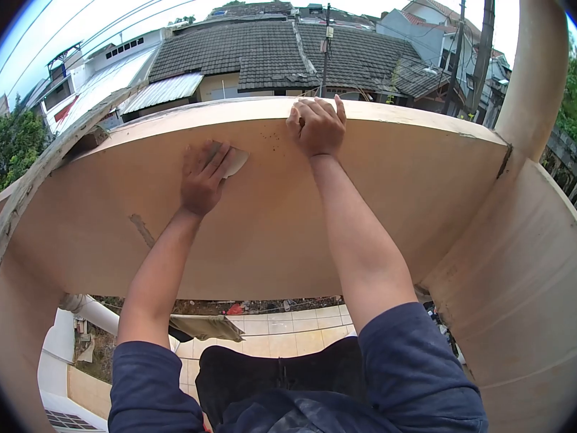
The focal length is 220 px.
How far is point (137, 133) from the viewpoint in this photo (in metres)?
0.402

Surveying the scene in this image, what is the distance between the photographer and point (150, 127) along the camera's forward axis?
1.385 ft

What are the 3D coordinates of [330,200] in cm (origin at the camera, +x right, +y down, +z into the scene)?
(6.9, -2.7, 35.8)

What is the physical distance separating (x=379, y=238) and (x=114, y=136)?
639 mm

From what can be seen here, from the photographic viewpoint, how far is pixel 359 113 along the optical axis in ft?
1.401

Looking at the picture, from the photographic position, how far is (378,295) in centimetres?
24.1

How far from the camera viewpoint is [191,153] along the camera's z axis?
419 millimetres

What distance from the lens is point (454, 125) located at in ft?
1.529

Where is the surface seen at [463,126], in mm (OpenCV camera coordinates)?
(530, -276, 474)

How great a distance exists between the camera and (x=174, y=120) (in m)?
0.427

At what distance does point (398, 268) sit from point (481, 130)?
0.674 m

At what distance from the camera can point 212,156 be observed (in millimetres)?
425

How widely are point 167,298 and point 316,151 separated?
0.381 meters

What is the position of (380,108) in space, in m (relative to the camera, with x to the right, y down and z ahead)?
(0.230, -0.272, 0.473)

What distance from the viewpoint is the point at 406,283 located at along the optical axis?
0.239 meters
